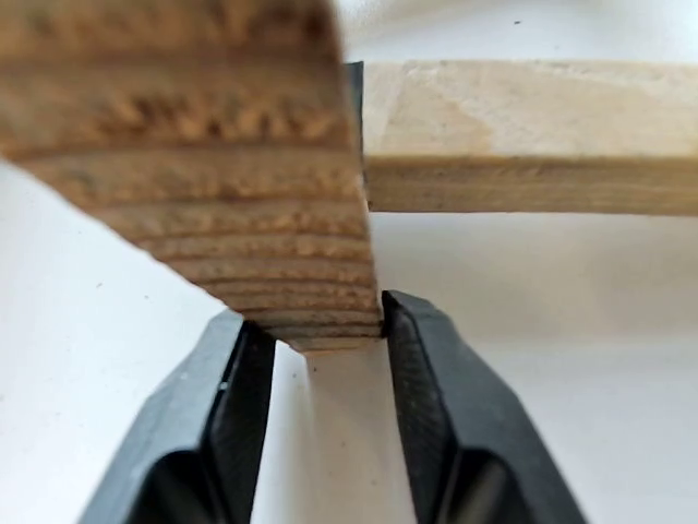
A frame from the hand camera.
What's the range from the camera to pixel (516, 97)?
A) 8 centimetres
B) 4 centimetres
Answer:
A) 8 centimetres
Tell which is farther away: pixel (23, 418) or pixel (236, 395).
A) pixel (236, 395)
B) pixel (23, 418)
Answer:
B) pixel (23, 418)
how about pixel (334, 308), is it farther than 15 centimetres from the camera
A) No
B) Yes
Answer:
A) No
Pixel (351, 454) is how far from the camera?
A) 2 centimetres
B) 16 centimetres
C) 5 centimetres
D) 9 centimetres
Answer:
D) 9 centimetres
